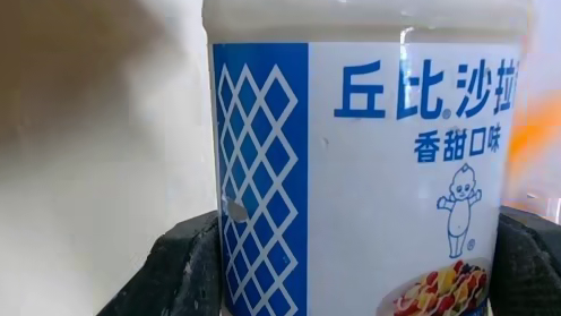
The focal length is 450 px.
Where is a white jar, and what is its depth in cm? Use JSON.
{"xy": [367, 27], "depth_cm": 6.4}
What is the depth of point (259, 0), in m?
0.069
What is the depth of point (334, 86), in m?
0.064
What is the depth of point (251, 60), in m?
0.070
